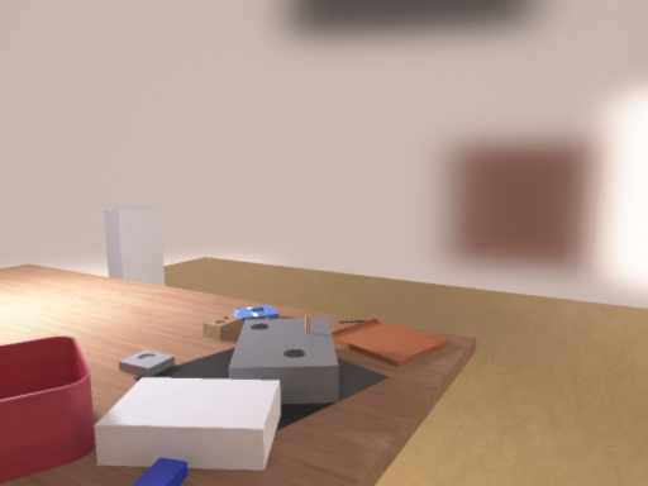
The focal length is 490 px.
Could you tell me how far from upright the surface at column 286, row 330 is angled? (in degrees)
Roughly 90°
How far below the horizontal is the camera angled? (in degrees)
Roughly 9°
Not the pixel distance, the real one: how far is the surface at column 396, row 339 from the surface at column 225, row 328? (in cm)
Roughly 32.1cm
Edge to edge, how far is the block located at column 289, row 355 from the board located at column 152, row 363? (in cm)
Roughly 10.9cm
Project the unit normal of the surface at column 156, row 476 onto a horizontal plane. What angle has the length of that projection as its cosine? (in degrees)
Roughly 90°
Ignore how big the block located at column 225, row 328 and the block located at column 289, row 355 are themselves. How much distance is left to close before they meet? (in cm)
Roughly 6.7cm
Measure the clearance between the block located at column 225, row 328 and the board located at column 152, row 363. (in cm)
Roughly 12.2cm
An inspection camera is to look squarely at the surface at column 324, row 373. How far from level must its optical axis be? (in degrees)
Roughly 0°
